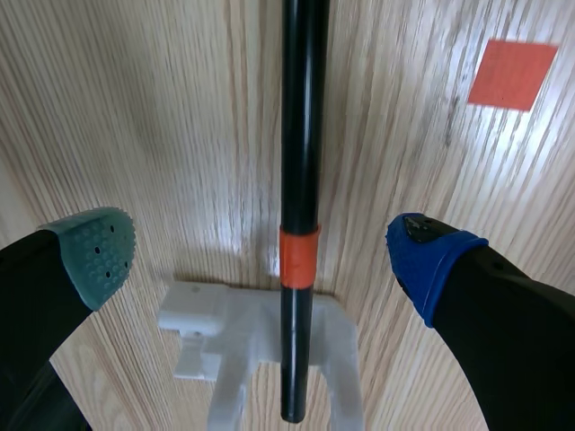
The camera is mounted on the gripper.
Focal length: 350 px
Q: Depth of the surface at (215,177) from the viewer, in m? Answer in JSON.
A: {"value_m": 0.129}
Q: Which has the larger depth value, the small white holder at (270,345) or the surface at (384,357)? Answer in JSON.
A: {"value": "surface at (384,357)"}
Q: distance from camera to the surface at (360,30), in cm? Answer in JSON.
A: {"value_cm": 10.0}
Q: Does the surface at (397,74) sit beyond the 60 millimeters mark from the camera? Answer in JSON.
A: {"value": true}
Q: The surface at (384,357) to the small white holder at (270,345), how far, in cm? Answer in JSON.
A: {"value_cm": 7.1}
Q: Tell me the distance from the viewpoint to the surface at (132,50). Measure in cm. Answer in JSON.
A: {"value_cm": 10.6}
